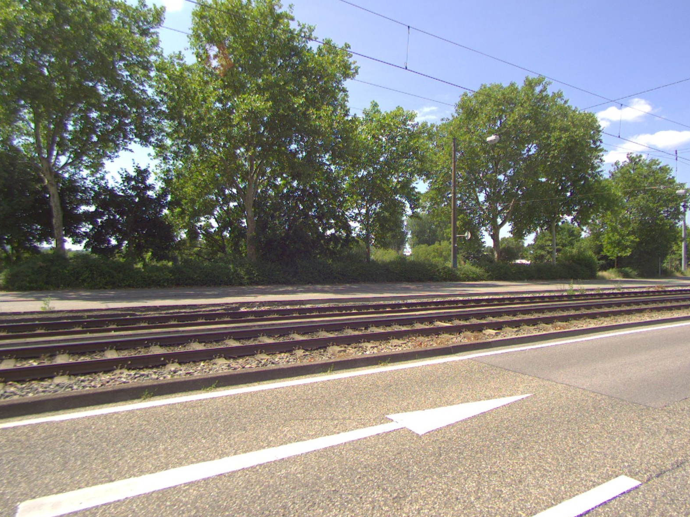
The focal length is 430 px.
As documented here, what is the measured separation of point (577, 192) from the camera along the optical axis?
137ft

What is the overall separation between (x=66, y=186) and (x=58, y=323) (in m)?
17.3

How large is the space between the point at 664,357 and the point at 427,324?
163 inches

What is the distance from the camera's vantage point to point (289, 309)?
12.1 m

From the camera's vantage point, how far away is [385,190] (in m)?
30.6

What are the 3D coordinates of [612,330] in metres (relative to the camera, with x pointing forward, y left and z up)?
(9.53, -5.72, -1.48)

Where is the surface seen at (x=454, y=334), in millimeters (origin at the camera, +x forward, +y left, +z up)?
(8610, -2146, -1442)

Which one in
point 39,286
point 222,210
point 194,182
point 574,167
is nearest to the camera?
point 39,286

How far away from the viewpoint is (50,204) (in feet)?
68.0

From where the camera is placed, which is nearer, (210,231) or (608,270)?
(210,231)

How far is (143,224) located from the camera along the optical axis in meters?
24.5

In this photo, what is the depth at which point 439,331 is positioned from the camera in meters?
8.83

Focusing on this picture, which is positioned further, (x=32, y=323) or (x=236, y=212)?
(x=236, y=212)

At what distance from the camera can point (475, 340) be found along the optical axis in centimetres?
754

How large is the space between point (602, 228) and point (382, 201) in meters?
41.8

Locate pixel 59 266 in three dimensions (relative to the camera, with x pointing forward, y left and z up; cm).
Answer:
(1963, 1351, -35)

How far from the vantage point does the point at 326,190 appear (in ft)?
105

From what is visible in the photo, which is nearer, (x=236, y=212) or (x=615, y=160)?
(x=236, y=212)

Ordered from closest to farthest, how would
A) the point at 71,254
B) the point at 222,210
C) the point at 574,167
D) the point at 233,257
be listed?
the point at 71,254
the point at 233,257
the point at 222,210
the point at 574,167

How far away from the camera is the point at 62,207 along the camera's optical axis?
2236 centimetres

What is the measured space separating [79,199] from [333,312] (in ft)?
58.4

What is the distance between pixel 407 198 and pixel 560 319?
22.6 meters

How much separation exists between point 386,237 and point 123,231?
17744 mm
